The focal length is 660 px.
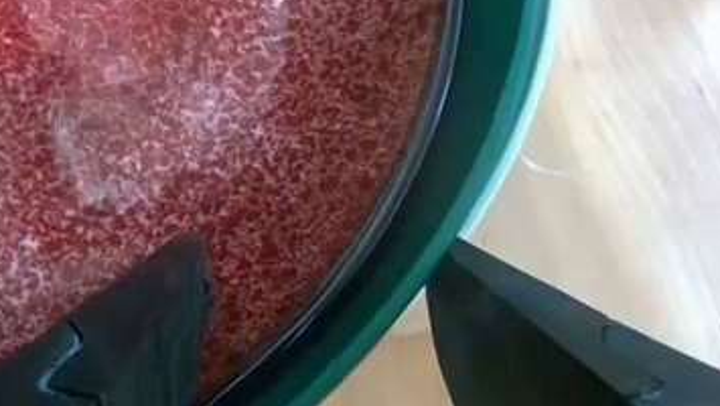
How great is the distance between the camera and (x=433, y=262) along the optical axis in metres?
0.107

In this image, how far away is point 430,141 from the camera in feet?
0.421

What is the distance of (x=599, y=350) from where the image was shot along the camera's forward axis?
7.3cm

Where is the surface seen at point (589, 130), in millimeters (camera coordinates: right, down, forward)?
(50, -16, 152)

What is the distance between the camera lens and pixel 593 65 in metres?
0.156

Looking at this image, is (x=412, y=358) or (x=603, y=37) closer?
(x=412, y=358)

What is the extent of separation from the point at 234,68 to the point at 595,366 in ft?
0.295

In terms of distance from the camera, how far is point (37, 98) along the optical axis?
12.4cm

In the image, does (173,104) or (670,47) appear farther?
(670,47)

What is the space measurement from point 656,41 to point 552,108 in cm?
3.2

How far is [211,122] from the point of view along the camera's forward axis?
128 mm

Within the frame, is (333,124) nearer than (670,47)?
Yes

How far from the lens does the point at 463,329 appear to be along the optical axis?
0.096 meters

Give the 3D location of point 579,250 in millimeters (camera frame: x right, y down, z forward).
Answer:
(45, 10, 145)

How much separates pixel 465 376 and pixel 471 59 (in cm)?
6.0

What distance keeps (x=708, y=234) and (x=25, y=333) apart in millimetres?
139

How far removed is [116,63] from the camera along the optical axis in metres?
0.128

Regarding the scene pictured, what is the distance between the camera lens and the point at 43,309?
117 mm

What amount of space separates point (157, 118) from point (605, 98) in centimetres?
9.9

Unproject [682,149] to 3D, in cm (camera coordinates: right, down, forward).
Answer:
(7.0, -1.2, 15.5)

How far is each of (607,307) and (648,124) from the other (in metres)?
0.043
